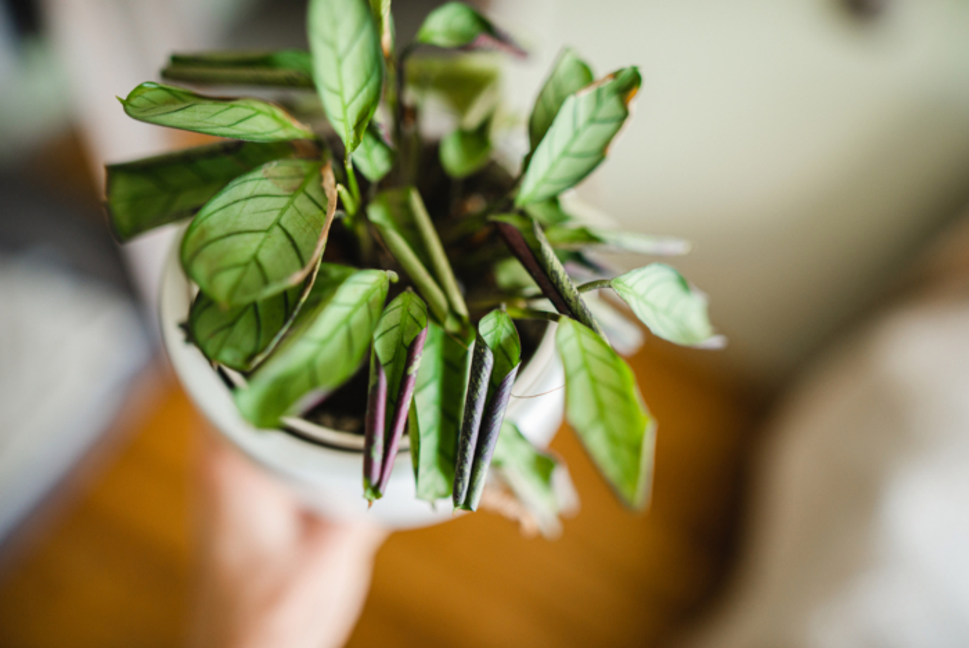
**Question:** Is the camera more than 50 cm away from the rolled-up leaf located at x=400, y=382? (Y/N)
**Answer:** N.

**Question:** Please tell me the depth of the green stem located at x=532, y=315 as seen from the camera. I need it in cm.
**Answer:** 24.7 cm or so.

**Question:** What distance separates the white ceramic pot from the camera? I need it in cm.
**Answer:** That's 27.4 cm.

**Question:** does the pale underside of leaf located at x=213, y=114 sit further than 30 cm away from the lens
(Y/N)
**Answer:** N.

